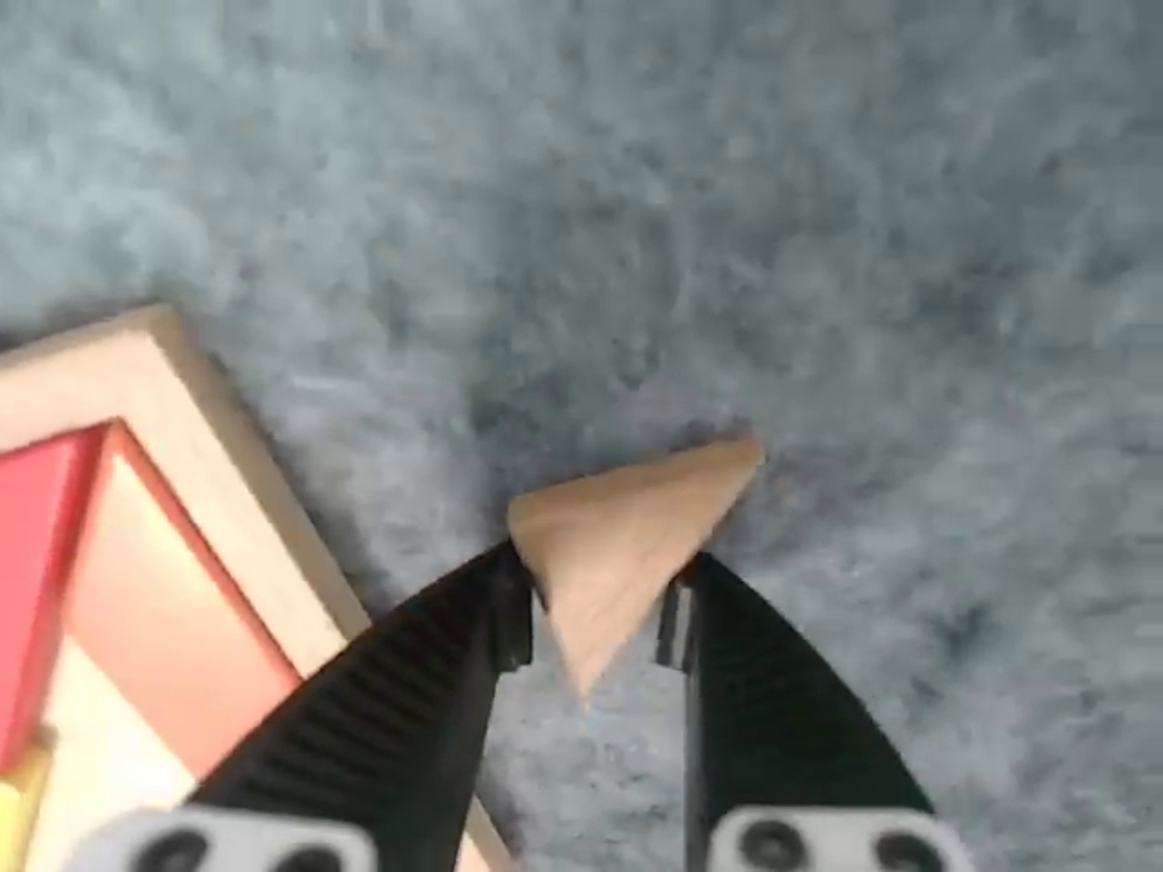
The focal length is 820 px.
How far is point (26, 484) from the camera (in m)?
0.107
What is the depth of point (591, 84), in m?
0.095
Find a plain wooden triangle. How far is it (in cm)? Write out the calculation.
Pixel: (627, 520)
Endpoints: (561, 483), (676, 573)
Apparent span = sqrt((676 - 561)^2 + (573 - 483)^2) = 146 px
Physical span: about 2.1 cm
Depth = focal length * physical span / apparent span = 820 * 2.1 / 146 = 11.8 cm
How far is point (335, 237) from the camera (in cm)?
10.4
